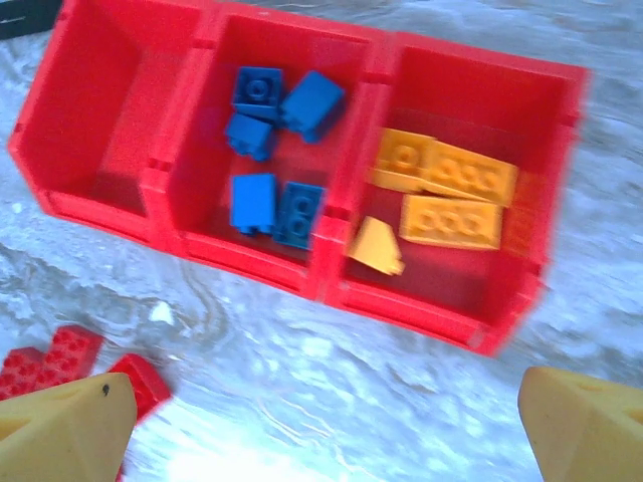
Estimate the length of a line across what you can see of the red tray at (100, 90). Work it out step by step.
True span ≈ 36.3 cm
Opposite edges: (26, 99), (556, 216)
Span in the image = √((556 − 26)² + (216 − 99)²) = 543 px
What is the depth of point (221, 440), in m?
0.30
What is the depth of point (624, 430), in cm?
6.3
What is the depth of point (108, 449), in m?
0.08
